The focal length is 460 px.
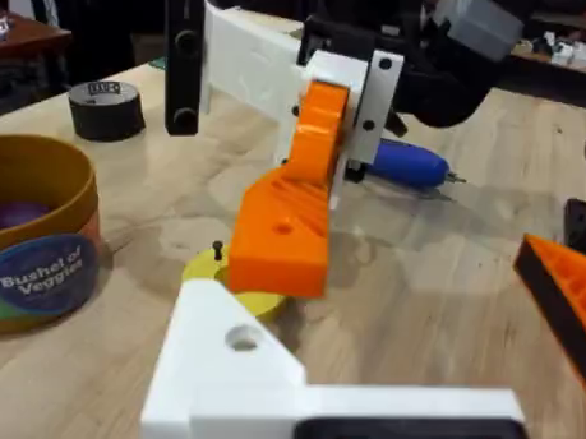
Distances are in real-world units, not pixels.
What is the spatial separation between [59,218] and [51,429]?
0.13 metres

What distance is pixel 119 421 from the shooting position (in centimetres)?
29.6

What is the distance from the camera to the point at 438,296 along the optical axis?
1.345ft

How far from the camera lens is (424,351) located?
35.9 cm

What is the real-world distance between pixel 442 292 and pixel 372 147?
0.17 metres

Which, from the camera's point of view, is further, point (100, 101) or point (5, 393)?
point (100, 101)

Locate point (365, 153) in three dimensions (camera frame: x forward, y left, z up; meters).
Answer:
(0.318, -0.050, 0.045)

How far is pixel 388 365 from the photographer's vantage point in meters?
0.34

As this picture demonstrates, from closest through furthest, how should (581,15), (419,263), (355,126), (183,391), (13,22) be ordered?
(183,391)
(355,126)
(419,263)
(13,22)
(581,15)

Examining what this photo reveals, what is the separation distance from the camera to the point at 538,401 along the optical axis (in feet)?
1.08

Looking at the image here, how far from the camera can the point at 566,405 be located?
0.33m

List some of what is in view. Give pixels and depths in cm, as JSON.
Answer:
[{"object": "screwdriver", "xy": [409, 165], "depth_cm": 54.3}]

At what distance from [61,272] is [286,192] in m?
0.20

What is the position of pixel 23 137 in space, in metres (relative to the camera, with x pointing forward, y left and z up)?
(0.384, 0.219, 0.067)

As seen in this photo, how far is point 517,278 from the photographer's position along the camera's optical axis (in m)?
0.44

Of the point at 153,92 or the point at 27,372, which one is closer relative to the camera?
the point at 27,372

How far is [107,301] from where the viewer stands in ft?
1.24

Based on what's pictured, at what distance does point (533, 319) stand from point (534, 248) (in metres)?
0.24
